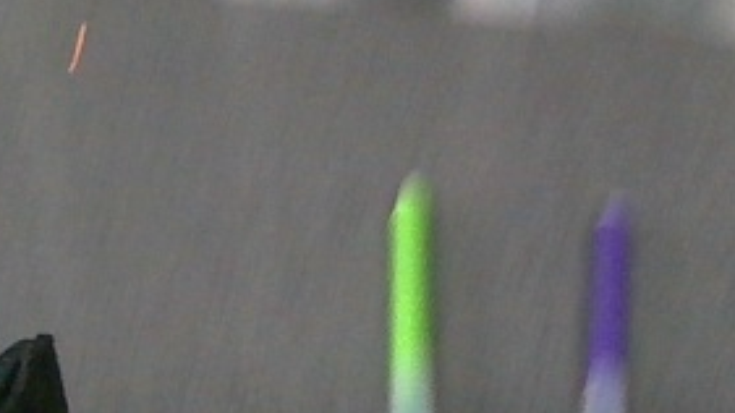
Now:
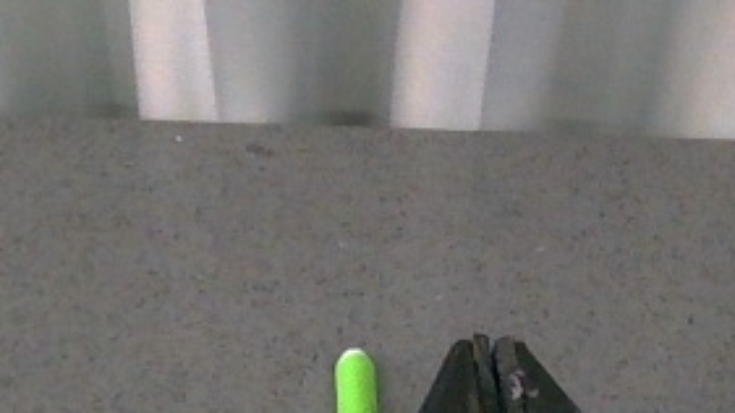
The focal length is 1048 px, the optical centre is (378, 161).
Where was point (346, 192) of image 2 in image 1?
[407, 65]
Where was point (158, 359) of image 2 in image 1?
[231, 197]
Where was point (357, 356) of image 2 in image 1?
[412, 204]
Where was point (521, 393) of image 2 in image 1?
on the gripper
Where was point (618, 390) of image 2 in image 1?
[647, 252]
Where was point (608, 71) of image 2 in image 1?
out of view
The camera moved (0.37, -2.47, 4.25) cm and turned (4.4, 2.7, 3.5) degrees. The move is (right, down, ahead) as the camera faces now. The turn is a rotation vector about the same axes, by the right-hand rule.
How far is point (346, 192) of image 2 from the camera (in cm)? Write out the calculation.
Match in image 1: (407, 65)
Lens distortion: small
Without the rotation = (407, 65) rotated by (-4.4, -2.7, -3.5) degrees = (354, 146)
Shift in y = 146 - 192 = -46 px
Pixels from centre = 146 - 161 = -15 px
Depth = (focal length * move down - pixels from centre * move ahead) / shift = (1048 * (-2.47) - (-15) * 4.25) / (-46) = (-2588.56 - (-63.75)) / (-46) = -2524.81 / (-46) = 54.9 cm
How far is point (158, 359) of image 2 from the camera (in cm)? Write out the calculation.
Match in image 1: (231, 197)
Lens distortion: small
Without the rotation = (231, 197) rotated by (-4.4, -2.7, -3.5) degrees = (184, 289)
Shift in y = 289 - 359 = -70 px
Pixels from centre = 289 - 161 = 128 px
Depth = (focal length * move down - pixels from centre * move ahead) / shift = (1048 * (-2.47) - 128 * 4.25) / (-70) = (-2588.56 - 544) / (-70) = -3132.56 / (-70) = 44.8 cm
